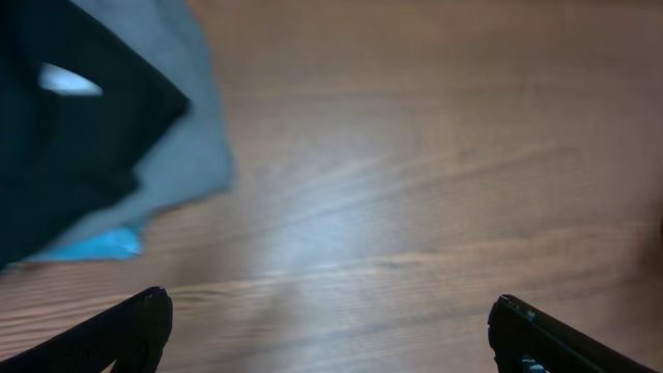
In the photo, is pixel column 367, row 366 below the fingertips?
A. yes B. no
A. yes
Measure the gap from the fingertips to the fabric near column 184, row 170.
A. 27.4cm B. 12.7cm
A. 27.4cm
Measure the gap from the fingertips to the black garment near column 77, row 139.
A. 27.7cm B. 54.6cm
A. 27.7cm
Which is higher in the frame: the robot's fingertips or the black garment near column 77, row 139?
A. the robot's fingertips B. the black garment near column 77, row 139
B. the black garment near column 77, row 139
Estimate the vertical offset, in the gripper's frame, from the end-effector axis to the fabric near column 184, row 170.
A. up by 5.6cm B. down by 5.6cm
B. down by 5.6cm
